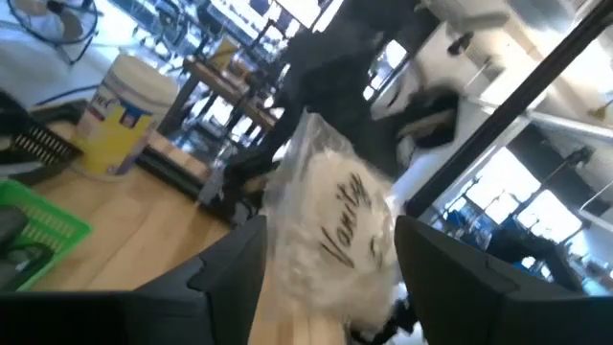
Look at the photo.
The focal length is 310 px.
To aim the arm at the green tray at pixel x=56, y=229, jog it 33 cm to the left and 14 cm down.
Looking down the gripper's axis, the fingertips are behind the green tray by 24 cm.
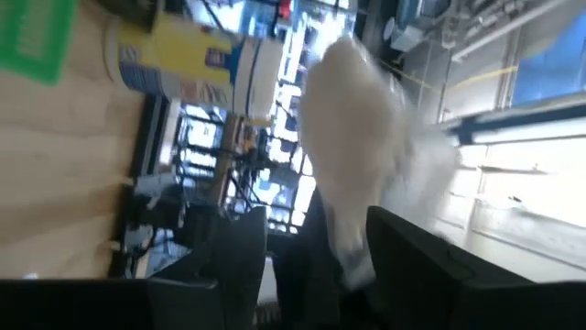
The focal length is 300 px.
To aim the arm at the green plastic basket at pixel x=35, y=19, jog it 19 cm to the left and 8 cm up.
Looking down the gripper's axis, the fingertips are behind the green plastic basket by 13 cm.
